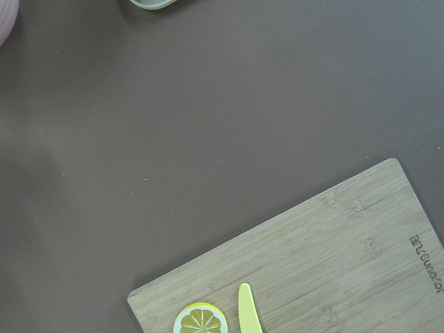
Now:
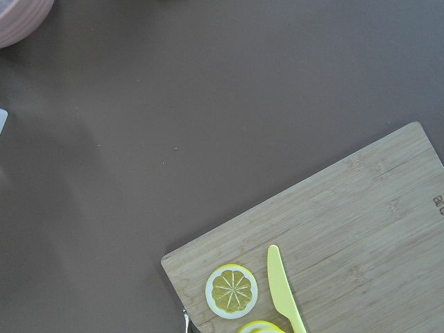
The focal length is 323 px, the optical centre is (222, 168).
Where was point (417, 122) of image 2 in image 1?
[394, 158]
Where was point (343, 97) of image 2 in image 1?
[320, 129]
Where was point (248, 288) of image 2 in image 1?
[217, 327]
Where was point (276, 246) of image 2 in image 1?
[248, 284]
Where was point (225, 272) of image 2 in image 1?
[194, 311]
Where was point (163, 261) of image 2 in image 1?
[129, 299]
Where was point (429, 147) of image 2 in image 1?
[407, 184]
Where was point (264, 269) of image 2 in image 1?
[235, 308]
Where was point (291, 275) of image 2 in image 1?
[262, 315]
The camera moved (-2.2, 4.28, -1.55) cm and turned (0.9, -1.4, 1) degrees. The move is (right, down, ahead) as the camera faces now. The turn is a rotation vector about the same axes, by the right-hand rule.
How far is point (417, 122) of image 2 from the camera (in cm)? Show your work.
In image 1: (394, 158)
Lens distortion: small
Without the rotation = (394, 158) rotated by (-0.9, 1.4, -1) degrees = (404, 160)
Disparity in y = 160 − 122 = 38 px
Pixels from centre = 160 − 168 = -8 px
Depth = (focal length × move down − pixels from centre × move ahead) / disparity = (323 × 4.28 − (-8) × (-1.55)) / 38 = (1382.44 − 12.4) / 38 = 1370.04 / 38 = 36.1 cm
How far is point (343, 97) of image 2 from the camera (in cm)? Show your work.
In image 1: (320, 129)
Lens distortion: small
Without the rotation = (320, 129) rotated by (-0.9, 1.4, -1) degrees = (328, 132)
Disparity in y = 132 − 97 = 35 px
Pixels from centre = 132 − 168 = -36 px
Depth = (focal length × move down − pixels from centre × move ahead) / disparity = (323 × 4.28 − (-36) × (-1.55)) / 35 = (1382.44 − 55.8) / 35 = 1326.64 / 35 = 37.9 cm
